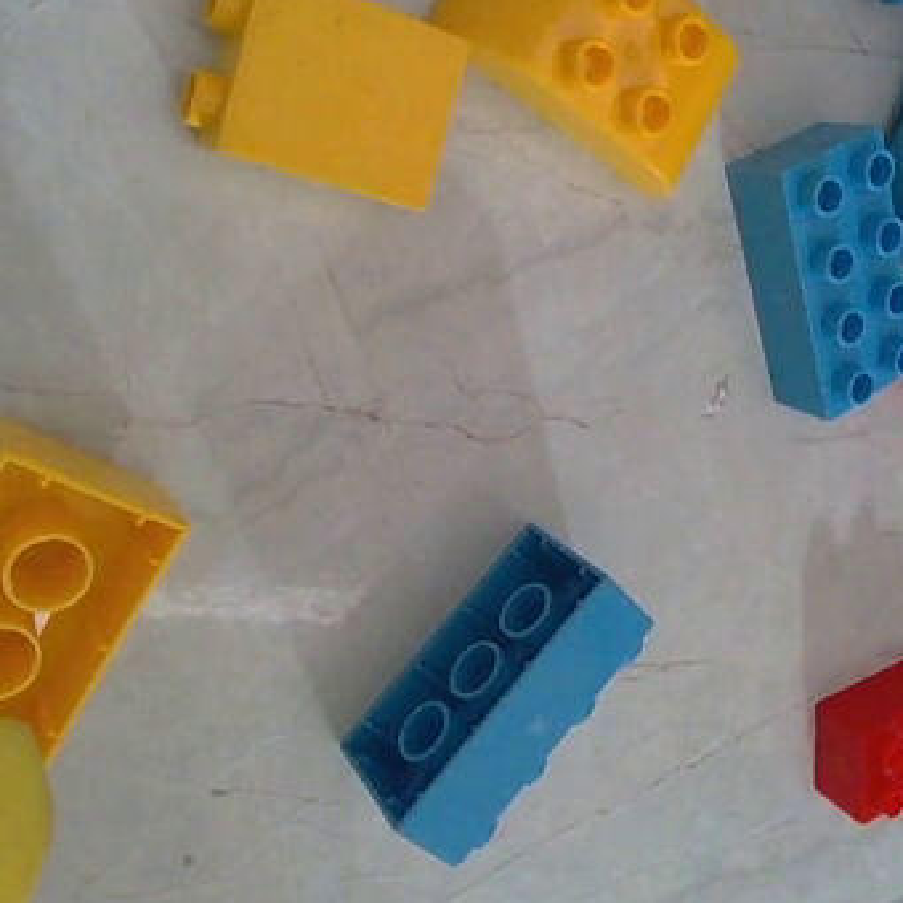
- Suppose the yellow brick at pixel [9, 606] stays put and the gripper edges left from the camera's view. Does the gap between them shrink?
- Yes
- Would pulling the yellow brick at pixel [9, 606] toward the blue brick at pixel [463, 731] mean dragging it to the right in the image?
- Yes
